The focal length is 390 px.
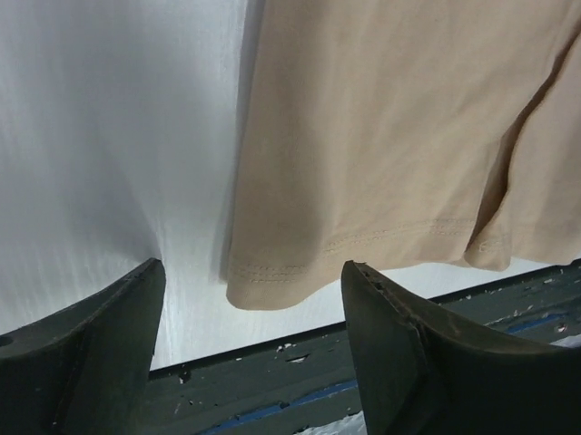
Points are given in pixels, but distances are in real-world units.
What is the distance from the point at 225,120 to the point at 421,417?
9.9 cm

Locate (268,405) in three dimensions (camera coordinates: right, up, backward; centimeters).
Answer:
(-1.4, -11.8, -24.4)

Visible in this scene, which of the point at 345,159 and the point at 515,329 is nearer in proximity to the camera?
the point at 345,159

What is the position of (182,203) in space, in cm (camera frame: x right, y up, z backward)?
(-3.9, 0.5, -13.8)

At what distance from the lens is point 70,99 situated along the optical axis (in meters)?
0.104

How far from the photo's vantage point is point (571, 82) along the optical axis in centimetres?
19.1

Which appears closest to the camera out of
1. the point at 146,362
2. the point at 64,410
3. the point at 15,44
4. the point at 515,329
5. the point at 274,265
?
the point at 64,410

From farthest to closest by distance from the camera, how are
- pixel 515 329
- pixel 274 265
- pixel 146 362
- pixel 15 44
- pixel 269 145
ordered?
1. pixel 515 329
2. pixel 274 265
3. pixel 269 145
4. pixel 146 362
5. pixel 15 44

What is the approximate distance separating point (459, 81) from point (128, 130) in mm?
128

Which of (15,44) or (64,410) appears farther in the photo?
(15,44)

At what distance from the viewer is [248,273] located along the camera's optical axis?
15.8cm

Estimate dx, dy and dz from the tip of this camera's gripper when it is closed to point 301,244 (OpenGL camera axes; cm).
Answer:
(1.7, 0.8, -1.1)

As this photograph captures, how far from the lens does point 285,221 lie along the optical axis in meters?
0.153

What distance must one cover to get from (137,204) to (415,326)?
3.76 inches

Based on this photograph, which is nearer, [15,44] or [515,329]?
[15,44]

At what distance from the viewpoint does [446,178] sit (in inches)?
7.55

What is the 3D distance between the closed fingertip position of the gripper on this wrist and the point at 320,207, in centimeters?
3.4

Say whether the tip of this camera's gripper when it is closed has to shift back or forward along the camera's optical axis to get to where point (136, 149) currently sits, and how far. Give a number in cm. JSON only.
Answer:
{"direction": "back", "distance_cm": 2.9}

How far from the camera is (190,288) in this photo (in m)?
0.163

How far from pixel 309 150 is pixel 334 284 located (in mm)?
84

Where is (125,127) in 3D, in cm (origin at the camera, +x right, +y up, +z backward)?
(-5.0, 2.7, -11.5)

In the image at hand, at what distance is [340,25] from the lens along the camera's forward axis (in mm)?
126

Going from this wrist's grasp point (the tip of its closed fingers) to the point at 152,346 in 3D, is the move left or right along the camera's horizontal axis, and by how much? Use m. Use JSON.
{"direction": "left", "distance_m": 0.033}

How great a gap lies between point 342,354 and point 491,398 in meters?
0.200

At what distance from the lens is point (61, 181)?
0.379 ft

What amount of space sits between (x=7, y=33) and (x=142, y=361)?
0.094m

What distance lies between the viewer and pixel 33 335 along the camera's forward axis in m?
0.073
